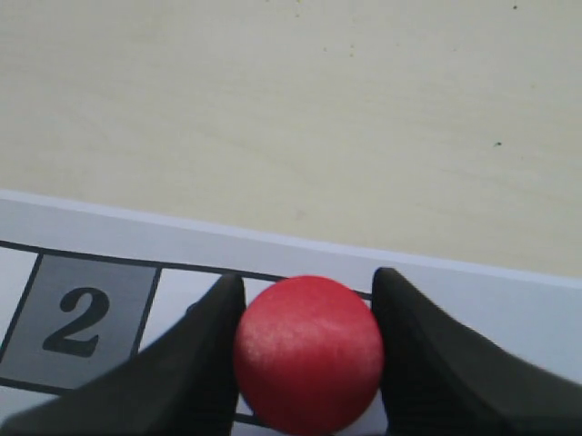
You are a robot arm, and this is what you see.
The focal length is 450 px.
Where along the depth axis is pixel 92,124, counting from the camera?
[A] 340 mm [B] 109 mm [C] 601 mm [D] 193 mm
D
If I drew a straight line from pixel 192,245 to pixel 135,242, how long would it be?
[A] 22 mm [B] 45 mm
A
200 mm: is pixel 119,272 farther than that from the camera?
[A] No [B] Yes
A
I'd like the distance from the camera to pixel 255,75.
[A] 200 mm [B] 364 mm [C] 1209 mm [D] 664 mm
A
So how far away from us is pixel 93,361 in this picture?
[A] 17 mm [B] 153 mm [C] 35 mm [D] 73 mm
B
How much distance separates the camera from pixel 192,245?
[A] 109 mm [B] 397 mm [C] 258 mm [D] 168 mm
D
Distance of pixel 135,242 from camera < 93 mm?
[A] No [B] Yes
A
